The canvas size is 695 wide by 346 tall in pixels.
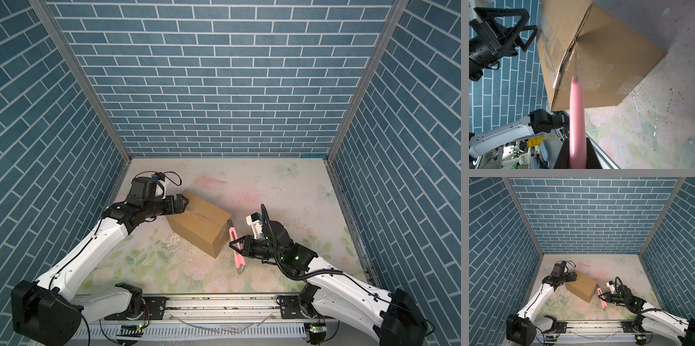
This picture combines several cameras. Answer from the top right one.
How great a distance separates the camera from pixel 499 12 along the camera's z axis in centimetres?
16.0

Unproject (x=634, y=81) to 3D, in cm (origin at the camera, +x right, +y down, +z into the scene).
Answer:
(9.8, -0.5, 18.9)

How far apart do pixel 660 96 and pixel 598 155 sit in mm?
219

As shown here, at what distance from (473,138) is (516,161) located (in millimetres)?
1043

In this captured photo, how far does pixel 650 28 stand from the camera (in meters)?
0.197

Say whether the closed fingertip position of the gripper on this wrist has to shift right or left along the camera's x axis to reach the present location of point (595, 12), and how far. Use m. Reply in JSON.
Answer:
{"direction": "right", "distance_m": 0.018}

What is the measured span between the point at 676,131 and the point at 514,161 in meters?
1.433

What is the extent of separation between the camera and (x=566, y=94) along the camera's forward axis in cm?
13.6

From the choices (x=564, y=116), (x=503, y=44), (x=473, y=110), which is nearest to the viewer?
(x=503, y=44)

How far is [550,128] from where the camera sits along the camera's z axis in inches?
14.74

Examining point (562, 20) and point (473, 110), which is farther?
point (473, 110)

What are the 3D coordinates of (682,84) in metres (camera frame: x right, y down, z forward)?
(0.150, 0.000, 0.155)

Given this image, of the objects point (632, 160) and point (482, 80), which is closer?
point (632, 160)

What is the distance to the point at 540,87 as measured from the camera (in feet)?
2.236

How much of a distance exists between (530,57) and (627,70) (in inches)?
24.75

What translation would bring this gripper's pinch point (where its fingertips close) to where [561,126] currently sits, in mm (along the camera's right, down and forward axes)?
(-87, 127, 336)

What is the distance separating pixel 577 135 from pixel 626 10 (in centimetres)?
28.7

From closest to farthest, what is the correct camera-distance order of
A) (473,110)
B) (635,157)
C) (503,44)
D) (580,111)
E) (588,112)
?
(580,111) → (503,44) → (635,157) → (588,112) → (473,110)

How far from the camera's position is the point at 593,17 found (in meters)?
0.085

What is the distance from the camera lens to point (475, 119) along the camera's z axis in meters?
0.498

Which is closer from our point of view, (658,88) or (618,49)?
(618,49)

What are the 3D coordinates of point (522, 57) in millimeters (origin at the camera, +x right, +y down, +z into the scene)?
(-377, -158, 587)

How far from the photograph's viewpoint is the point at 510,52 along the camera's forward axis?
0.701 ft

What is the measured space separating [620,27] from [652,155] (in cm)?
20.6

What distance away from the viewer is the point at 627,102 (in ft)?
0.716

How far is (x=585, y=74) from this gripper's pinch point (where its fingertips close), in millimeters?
75

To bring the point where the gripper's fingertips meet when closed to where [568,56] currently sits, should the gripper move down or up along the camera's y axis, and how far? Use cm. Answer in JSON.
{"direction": "up", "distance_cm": 8.1}
